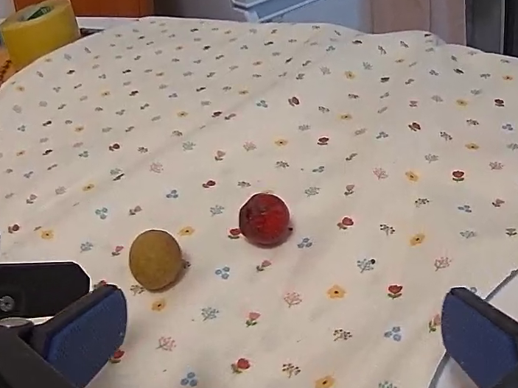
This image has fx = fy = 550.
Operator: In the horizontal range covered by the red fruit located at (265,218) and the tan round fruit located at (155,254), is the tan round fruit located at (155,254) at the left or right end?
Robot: left
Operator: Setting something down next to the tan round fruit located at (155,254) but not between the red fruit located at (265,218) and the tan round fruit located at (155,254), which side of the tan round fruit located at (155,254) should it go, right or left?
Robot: left
